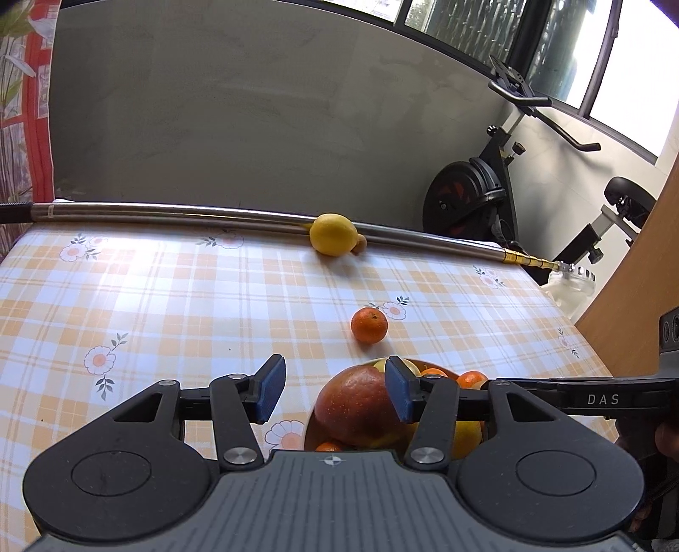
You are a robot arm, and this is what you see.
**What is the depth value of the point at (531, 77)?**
126.5 centimetres

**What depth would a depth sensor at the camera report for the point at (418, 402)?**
9.8 centimetres

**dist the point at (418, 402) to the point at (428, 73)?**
155.9 centimetres

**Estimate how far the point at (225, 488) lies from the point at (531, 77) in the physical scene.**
209.3 centimetres

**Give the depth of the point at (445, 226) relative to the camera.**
136.2 centimetres

